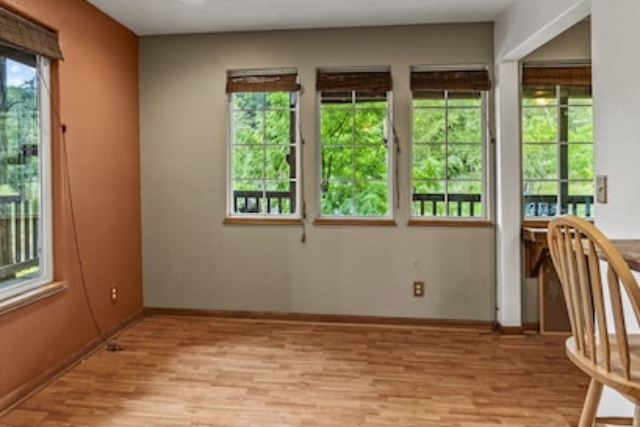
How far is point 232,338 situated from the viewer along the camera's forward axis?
11.5 ft

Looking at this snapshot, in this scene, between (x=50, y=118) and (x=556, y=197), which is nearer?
(x=50, y=118)

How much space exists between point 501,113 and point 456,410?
2.27m

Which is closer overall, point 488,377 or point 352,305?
point 488,377

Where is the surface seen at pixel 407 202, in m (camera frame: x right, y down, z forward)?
(0.70, -0.09, 3.90)

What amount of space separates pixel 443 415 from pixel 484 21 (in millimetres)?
2925

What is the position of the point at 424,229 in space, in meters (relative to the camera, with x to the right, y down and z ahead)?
(0.83, 0.12, 3.89)

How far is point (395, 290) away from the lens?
12.8 ft

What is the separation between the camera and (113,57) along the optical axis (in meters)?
3.47

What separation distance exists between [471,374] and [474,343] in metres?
0.62

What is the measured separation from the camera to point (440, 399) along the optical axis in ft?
8.56

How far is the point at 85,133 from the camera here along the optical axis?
3.09 meters

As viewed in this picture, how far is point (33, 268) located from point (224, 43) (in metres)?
2.30

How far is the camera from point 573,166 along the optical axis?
12.8ft

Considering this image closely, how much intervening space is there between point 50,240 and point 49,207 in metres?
0.21

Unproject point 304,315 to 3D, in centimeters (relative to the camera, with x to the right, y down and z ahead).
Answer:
(-14, 85, 396)

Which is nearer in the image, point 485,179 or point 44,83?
point 44,83

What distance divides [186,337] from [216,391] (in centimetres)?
99

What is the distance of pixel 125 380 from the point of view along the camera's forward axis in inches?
107

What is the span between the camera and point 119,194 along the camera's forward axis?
11.8 ft

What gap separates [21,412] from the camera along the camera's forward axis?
2.31 meters
